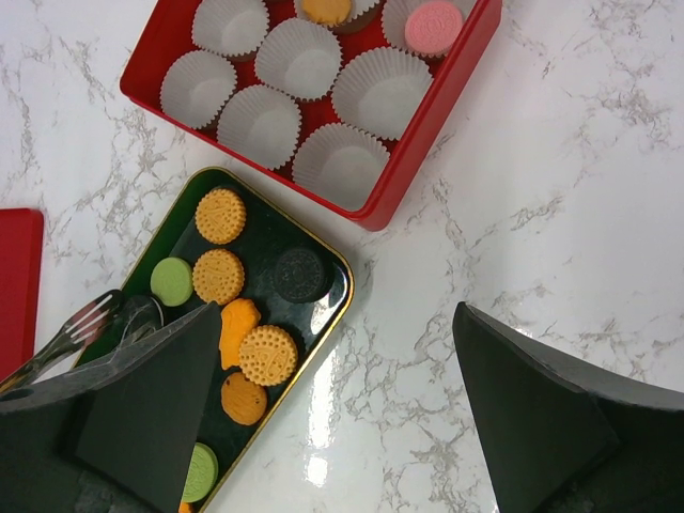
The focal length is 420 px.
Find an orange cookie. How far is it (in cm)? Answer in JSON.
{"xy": [267, 350], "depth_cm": 32.8}
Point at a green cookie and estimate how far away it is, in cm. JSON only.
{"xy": [172, 275], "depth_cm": 37.4}
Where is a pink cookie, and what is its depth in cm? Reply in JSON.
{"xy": [435, 24], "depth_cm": 32.0}
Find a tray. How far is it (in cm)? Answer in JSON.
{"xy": [165, 42], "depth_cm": 36.0}
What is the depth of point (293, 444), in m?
0.338
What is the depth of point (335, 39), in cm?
32.3
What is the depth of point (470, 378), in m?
0.131
